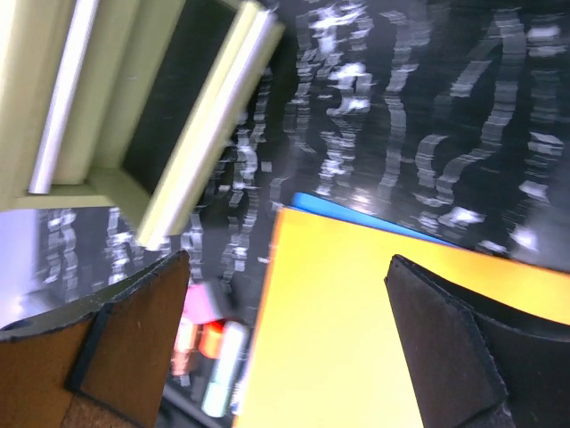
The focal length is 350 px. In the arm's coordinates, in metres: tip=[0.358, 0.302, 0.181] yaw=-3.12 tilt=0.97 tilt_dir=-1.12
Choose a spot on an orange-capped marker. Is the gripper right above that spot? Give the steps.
Orange-capped marker: at (210, 343)
Where the gripper would land: (390, 236)
Gap right in the image ≈ -0.197 m
Gap up in the image ≈ -0.125 m
Image right, in the arm's axes = (cos(yaw), sin(yaw)) = (cos(-3.12), sin(-3.12)) = (-1.000, -0.022)
Image up, in the arm's axes = (-sin(yaw), cos(yaw)) = (0.022, -1.000)
Move = gap right × image right + gap up × image up = -0.197 × (-1.000, -0.022) + (-0.125) × (0.022, -1.000) = (0.194, 0.129) m
Goal = tip + move = (0.358, 0.302) + (0.194, 0.129) = (0.552, 0.431) m
Distance to move = √(0.194² + 0.129²) = 0.233 m
Lined up (within 0.02 m)? 0.233 ≥ 0.02, so no
